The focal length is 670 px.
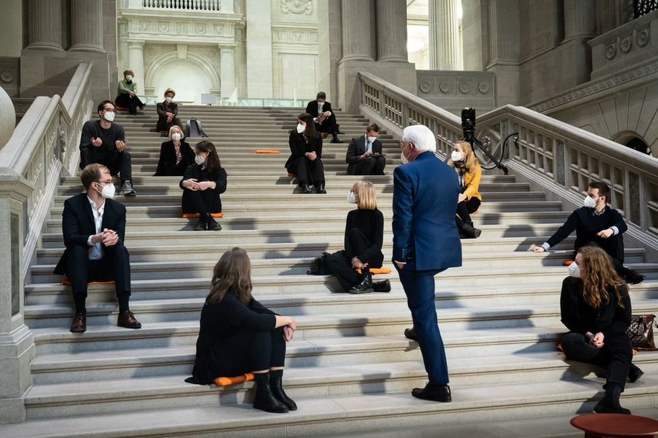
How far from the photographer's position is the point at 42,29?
14.0 m

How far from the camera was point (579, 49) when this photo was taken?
15156 mm

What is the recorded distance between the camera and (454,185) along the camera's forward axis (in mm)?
4695

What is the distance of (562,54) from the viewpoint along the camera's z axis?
1559 cm

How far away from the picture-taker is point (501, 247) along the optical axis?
794 centimetres

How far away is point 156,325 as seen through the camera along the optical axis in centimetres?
569

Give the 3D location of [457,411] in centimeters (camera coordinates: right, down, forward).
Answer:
(91, 136, 473)

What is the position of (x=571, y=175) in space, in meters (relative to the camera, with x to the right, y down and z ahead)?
(3.35, -0.59, 9.23)

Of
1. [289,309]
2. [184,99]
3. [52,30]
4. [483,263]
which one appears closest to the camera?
[289,309]

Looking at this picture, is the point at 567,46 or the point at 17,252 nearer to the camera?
the point at 17,252

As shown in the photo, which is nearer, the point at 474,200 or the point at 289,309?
the point at 289,309

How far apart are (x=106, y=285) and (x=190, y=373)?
1390 millimetres

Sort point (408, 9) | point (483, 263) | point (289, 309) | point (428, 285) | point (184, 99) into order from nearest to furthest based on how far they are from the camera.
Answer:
point (428, 285) < point (289, 309) < point (483, 263) < point (184, 99) < point (408, 9)

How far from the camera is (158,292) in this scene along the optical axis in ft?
20.9

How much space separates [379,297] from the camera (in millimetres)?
6332

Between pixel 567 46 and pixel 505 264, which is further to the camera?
pixel 567 46

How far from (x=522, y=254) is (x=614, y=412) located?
307 cm

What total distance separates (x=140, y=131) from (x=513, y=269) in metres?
7.92

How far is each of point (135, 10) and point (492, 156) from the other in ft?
67.5

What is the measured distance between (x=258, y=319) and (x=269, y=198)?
4.37m

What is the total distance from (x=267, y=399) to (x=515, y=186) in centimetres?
653

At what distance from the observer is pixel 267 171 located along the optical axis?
10.4 m

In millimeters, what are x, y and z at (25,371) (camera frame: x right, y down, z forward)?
(-2120, 1067, 4688)
